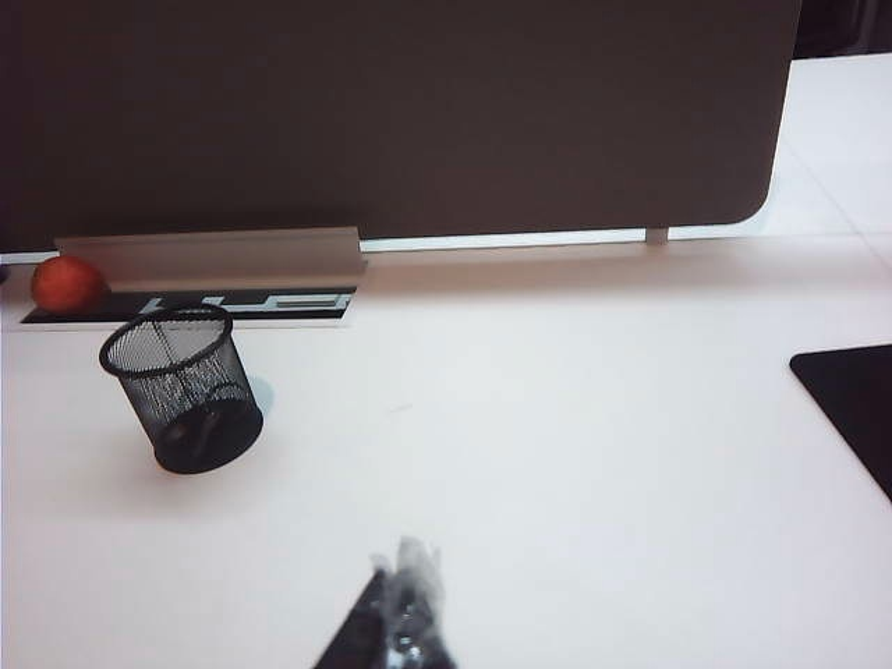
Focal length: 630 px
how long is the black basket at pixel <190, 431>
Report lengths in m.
about 0.127m

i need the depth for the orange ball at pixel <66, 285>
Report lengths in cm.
about 69.0cm

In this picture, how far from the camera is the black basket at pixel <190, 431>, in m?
about 0.462m

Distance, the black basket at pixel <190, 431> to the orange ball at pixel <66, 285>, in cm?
about 34.6cm

